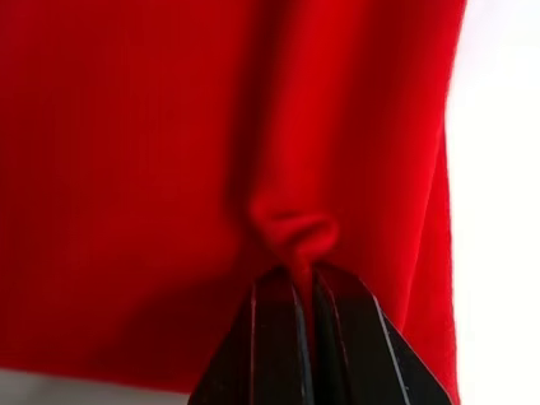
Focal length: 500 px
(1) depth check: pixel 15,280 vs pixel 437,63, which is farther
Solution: pixel 437,63
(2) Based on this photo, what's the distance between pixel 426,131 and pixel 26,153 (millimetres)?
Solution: around 80 millimeters
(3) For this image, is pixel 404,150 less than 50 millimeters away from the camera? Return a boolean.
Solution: false
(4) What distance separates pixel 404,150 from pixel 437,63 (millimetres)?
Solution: around 23 millimeters
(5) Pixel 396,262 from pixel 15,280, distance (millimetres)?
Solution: around 71 millimeters
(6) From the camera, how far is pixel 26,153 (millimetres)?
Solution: around 93 millimeters
